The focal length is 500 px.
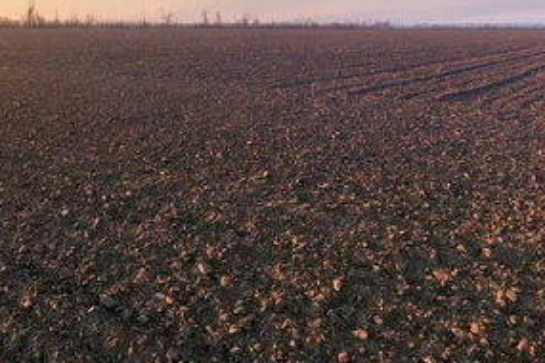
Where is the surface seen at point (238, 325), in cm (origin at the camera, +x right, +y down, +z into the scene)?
(-28, 104, 377)

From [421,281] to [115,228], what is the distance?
293 cm

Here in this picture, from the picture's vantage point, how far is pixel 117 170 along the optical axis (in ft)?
22.8

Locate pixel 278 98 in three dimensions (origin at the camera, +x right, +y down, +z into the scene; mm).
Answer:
(76, -2371, 14152)

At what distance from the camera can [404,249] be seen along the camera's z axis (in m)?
5.23

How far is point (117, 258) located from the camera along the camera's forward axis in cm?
449

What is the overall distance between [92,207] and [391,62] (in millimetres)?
23276

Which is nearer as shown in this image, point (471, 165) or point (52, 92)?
point (471, 165)

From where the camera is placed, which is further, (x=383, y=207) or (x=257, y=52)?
(x=257, y=52)

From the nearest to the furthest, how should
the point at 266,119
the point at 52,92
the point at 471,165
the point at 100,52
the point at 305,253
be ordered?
1. the point at 305,253
2. the point at 471,165
3. the point at 266,119
4. the point at 52,92
5. the point at 100,52

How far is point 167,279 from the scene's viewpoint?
13.9ft

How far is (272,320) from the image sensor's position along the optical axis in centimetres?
388

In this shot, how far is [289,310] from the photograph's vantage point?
402cm

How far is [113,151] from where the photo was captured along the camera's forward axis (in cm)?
792

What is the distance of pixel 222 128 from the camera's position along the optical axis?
9945 mm

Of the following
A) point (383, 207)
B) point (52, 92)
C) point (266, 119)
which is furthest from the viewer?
point (52, 92)

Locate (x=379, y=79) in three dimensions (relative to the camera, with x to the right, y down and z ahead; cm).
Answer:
(378, -387, 1937)

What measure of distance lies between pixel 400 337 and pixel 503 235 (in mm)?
2404

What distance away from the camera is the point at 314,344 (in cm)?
366

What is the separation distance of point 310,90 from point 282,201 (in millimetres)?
10218

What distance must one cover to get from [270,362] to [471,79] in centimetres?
1927

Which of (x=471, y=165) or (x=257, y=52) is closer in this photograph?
(x=471, y=165)

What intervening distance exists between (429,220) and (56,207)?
4.20 metres
